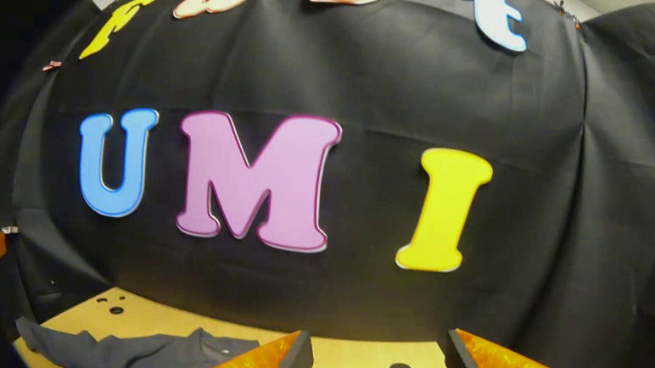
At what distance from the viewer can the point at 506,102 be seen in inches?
21.31

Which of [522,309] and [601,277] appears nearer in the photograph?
[601,277]

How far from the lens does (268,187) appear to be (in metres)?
0.555

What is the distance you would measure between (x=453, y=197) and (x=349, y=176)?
0.751 ft

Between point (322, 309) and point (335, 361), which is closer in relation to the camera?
point (335, 361)

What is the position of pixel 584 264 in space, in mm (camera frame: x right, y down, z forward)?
(632, 209, 424)

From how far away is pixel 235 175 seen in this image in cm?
55.5

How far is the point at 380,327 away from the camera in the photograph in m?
0.605

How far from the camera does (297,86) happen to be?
1.839ft

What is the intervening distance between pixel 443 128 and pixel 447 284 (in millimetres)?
420

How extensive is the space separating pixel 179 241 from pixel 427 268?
60.1 cm

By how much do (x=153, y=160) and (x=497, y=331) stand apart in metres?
1.044

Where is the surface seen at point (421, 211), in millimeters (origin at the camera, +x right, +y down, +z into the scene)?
(197, 64, 548)

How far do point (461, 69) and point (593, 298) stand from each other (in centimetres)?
71.7

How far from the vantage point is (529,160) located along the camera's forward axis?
537mm

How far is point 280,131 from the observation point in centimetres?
55.0

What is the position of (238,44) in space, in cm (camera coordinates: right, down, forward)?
(-23.3, -39.4, 57.0)

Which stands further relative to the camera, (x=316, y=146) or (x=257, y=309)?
(x=257, y=309)

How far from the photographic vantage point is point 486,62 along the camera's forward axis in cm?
54.6

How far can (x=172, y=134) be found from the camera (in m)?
0.562

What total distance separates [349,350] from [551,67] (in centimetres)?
108.9
